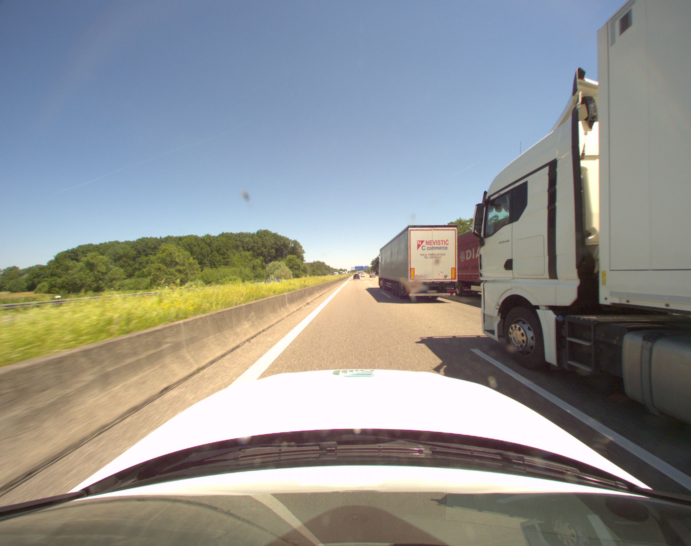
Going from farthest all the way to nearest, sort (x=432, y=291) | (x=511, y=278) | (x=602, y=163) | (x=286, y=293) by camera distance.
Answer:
(x=432, y=291)
(x=286, y=293)
(x=511, y=278)
(x=602, y=163)

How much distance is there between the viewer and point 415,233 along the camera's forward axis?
12143mm

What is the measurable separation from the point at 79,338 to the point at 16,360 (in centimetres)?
58

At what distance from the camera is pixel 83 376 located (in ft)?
8.53

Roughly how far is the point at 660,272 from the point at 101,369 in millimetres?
5521

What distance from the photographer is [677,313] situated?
2121 millimetres

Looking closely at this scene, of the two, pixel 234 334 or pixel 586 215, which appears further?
pixel 234 334

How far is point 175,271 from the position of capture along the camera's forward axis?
218ft

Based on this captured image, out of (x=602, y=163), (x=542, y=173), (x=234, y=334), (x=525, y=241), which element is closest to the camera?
(x=602, y=163)

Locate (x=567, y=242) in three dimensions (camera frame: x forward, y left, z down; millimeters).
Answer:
(3220, -2703, -356)

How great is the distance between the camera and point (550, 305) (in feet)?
11.9

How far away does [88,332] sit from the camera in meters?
3.25

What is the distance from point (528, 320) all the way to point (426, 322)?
177 inches

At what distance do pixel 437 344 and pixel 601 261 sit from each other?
349 cm

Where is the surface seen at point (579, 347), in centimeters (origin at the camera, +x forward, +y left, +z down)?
(305, -270, 88)

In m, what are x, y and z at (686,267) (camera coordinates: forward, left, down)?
(2.06, -2.68, -0.03)

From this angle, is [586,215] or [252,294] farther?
[252,294]

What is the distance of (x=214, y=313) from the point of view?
5.23 meters

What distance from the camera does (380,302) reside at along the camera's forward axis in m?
14.5

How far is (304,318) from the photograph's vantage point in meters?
9.56

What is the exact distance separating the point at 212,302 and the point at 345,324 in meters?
3.88

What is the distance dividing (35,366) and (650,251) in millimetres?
5540

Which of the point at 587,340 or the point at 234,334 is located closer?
the point at 587,340
